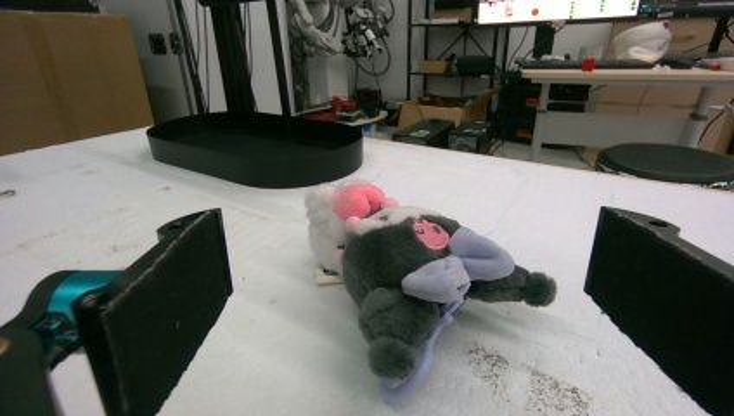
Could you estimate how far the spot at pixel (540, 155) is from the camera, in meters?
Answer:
2.447
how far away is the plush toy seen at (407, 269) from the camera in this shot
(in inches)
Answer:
6.2
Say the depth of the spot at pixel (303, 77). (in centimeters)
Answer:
300.4
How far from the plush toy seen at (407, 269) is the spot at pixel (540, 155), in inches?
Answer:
101.4
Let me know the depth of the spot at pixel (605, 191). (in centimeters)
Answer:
33.1
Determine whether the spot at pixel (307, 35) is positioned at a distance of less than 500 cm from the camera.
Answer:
yes
